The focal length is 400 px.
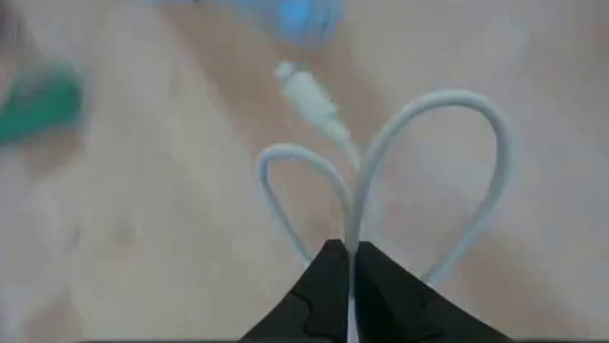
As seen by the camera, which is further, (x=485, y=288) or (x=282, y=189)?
(x=282, y=189)

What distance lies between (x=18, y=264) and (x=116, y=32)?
0.168 metres

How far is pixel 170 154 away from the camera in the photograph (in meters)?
0.253

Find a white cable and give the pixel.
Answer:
(359, 196)

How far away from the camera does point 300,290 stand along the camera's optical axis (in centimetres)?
7.6

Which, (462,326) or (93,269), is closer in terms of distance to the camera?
(462,326)

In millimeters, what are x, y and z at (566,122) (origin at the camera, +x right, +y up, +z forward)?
(135, 25, 207)

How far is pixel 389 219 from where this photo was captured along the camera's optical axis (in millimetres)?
212

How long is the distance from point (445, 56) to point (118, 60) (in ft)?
0.707

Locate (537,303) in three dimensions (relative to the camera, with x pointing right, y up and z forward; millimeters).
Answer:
(109, -62, 186)

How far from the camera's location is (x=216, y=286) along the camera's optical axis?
8.72 inches

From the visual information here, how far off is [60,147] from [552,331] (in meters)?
0.306

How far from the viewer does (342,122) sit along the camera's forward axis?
234mm

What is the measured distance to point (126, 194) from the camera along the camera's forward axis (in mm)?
251

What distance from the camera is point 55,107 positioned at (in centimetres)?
27.5

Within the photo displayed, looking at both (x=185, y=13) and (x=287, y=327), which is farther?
(x=185, y=13)

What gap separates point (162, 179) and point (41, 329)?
113 mm

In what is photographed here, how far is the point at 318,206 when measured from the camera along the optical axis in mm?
222
